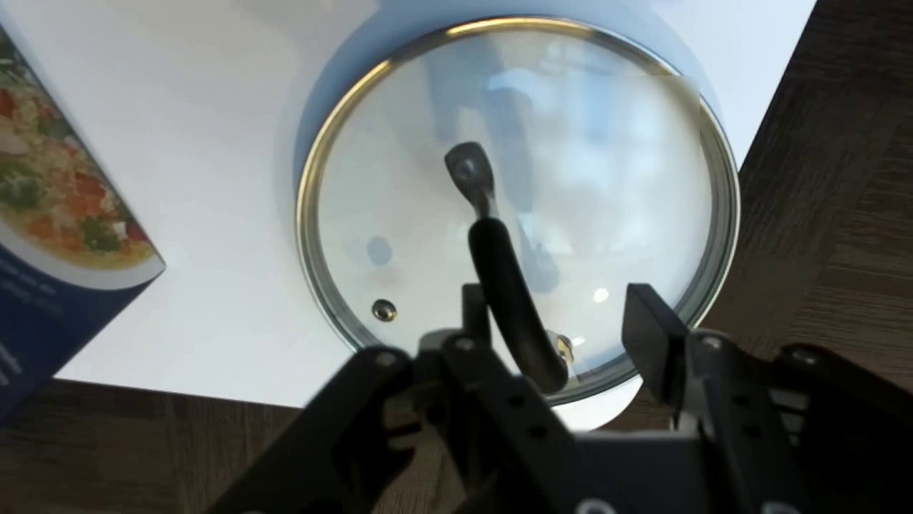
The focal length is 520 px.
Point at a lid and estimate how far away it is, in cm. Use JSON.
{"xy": [594, 127], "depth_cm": 17.8}
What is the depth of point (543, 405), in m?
0.094
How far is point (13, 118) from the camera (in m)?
0.167
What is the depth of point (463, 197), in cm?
19.1
